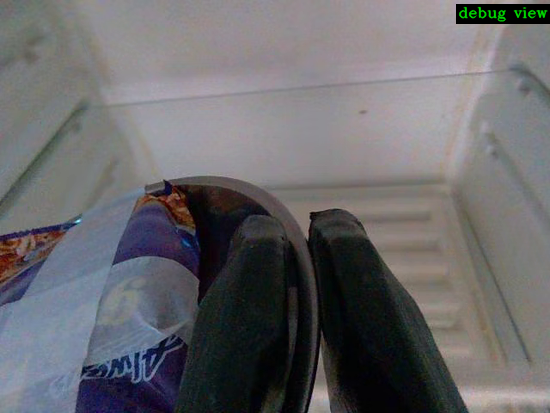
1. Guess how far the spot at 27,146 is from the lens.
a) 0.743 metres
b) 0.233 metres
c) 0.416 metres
b
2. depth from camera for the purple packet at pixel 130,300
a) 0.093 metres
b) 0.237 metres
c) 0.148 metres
a
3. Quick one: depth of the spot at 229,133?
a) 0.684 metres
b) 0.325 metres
b
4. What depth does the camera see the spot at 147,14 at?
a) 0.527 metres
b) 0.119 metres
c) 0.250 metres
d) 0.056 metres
c
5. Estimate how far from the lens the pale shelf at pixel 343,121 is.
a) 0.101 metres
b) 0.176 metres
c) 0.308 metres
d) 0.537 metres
c
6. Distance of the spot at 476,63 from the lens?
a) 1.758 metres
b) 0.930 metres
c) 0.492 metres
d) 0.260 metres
d
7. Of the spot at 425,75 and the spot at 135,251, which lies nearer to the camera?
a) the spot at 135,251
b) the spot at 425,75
a
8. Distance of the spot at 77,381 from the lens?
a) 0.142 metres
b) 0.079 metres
b
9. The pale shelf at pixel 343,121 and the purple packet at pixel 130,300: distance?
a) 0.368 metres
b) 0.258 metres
b
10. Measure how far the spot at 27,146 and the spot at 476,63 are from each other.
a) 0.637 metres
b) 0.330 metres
b
